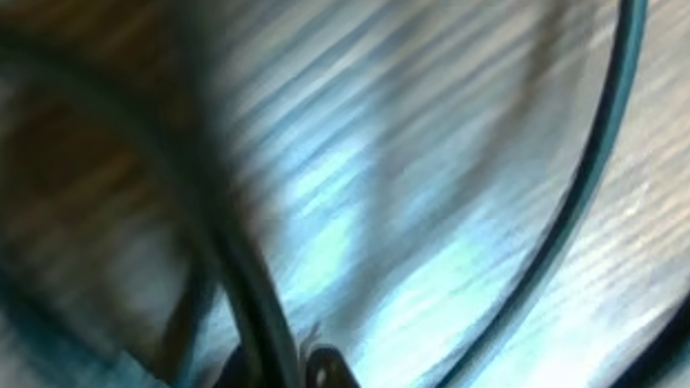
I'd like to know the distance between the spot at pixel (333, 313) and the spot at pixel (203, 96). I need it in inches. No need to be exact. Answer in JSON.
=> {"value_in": 2}
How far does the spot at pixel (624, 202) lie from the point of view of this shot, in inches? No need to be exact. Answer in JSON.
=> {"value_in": 5}
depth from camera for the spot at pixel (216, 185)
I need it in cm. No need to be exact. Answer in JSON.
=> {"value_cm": 11}
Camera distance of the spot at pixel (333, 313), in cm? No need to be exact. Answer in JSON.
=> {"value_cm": 13}
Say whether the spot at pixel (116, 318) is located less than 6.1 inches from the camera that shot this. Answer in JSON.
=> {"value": true}
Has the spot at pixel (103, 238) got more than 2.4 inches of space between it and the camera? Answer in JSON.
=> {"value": true}
